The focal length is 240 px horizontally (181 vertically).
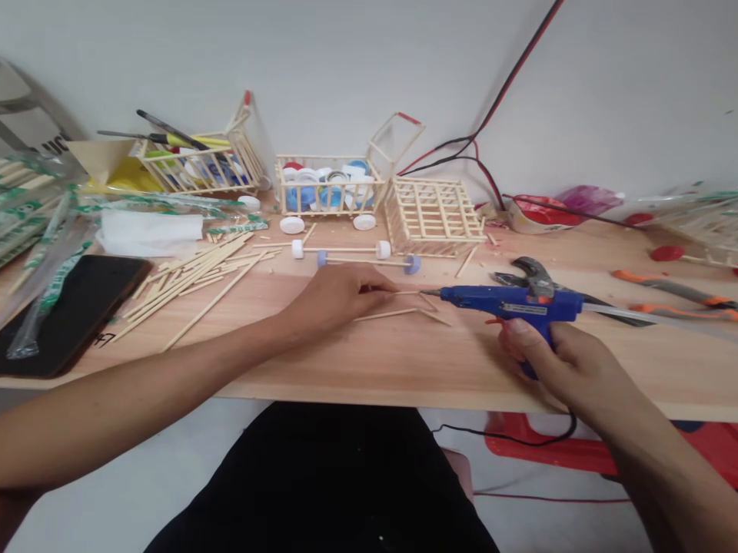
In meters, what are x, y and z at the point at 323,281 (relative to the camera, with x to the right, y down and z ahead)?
(-0.042, 0.006, 0.215)

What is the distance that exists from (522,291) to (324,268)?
174 mm

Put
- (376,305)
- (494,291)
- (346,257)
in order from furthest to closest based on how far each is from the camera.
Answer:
1. (346,257)
2. (376,305)
3. (494,291)

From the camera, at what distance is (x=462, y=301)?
246 mm

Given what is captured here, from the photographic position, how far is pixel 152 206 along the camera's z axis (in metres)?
0.282

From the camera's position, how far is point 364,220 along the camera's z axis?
0.351 m

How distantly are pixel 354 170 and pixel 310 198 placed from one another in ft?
0.261

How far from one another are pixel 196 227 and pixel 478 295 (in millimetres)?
342

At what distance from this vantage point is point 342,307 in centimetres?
20.8

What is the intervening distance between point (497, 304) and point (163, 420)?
11.27 inches

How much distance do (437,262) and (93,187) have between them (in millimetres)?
451

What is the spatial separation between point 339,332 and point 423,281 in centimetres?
14.1

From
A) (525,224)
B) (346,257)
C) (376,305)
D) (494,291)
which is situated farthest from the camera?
(525,224)

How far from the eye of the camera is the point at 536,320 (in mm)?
219

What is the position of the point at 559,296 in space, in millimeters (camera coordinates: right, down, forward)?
(146, 21, 209)

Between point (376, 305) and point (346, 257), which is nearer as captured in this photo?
point (376, 305)

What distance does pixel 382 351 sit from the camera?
0.250 m

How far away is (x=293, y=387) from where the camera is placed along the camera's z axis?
0.206m

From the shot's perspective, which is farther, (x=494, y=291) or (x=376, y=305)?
(x=376, y=305)

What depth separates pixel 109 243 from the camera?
0.253 meters

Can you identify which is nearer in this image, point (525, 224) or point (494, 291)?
point (494, 291)

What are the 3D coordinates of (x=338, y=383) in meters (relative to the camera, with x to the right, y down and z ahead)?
(-0.028, 0.127, 0.216)

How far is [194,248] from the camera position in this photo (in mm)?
288
